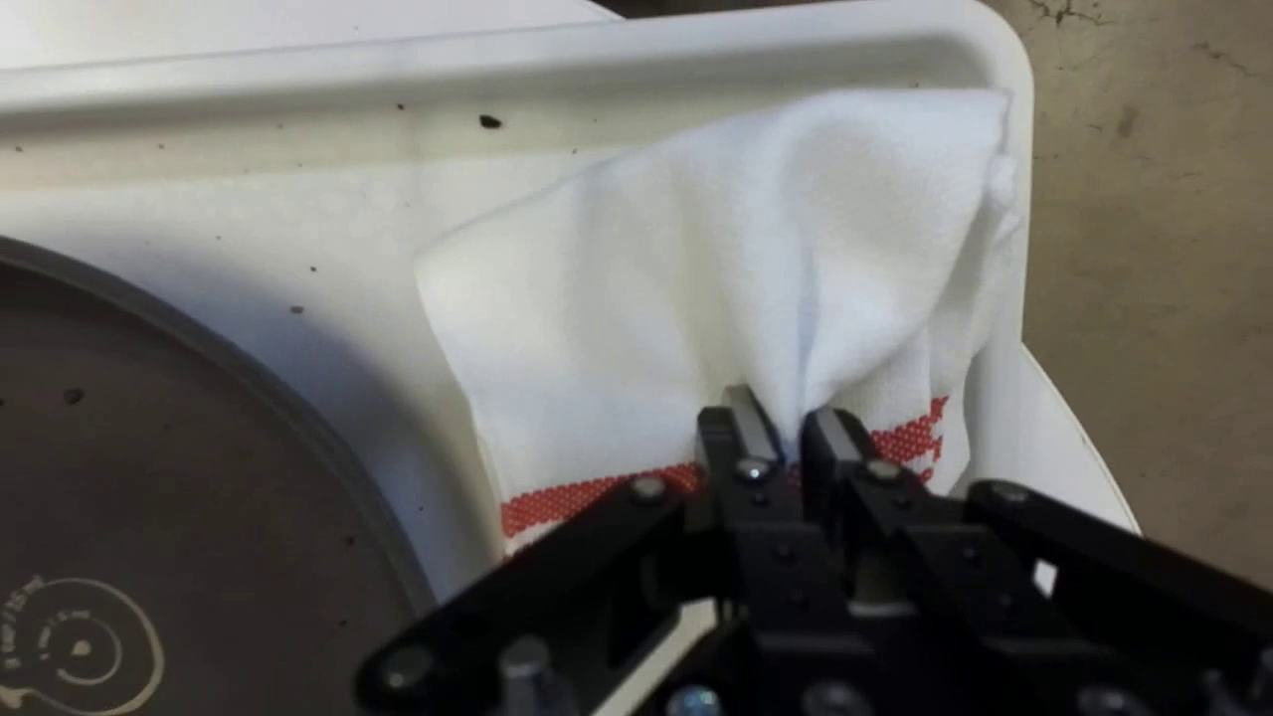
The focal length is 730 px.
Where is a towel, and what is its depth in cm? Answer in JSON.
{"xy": [607, 358], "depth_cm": 17.4}
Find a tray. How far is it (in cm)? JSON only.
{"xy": [327, 184], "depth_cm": 24.3}
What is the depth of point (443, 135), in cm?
24.0
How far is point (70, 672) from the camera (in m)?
0.28
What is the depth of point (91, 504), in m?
0.26
